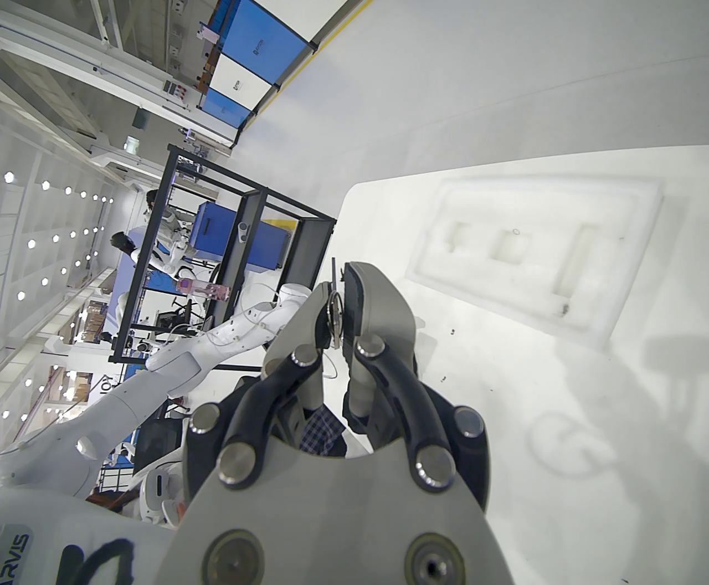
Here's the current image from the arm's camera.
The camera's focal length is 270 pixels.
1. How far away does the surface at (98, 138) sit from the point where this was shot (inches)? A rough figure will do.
182
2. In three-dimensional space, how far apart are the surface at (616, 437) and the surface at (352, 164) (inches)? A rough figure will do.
77
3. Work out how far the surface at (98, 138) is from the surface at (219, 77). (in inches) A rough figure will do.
111
